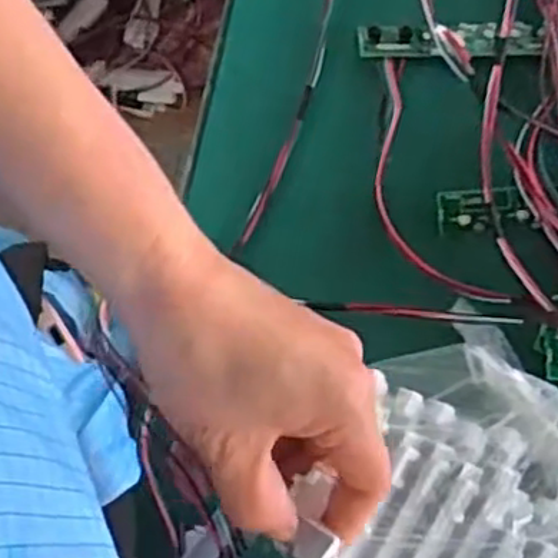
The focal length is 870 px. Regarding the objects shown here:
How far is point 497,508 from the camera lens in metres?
0.40

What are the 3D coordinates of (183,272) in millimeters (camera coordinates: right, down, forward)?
(-31, -2, 285)

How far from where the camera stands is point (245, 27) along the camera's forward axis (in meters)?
0.50

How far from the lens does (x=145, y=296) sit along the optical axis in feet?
0.92

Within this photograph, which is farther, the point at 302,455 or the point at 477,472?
the point at 477,472

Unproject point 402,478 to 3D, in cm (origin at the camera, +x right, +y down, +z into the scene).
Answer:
(5.7, 9.2, 40.3)

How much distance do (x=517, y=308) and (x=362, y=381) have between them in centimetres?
16.2

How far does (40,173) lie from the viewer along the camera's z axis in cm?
27.1

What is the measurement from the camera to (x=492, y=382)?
402 mm

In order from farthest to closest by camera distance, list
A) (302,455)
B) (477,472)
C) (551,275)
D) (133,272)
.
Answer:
(551,275) → (477,472) → (302,455) → (133,272)

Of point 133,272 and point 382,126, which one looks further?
point 382,126

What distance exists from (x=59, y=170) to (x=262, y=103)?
0.791 ft

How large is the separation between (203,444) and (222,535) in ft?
0.18

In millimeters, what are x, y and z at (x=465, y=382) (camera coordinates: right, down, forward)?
(87, 48, 409)

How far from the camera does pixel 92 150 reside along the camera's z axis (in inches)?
10.96

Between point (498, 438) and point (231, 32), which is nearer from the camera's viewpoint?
point (498, 438)

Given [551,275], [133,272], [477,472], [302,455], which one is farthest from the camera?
[551,275]

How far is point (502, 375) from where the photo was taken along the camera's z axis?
40.0 centimetres

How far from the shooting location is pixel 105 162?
0.916 ft

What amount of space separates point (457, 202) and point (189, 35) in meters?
0.89

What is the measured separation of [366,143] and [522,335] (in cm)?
13.6

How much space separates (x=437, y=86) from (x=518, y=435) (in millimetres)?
198

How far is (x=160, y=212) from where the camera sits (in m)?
0.29
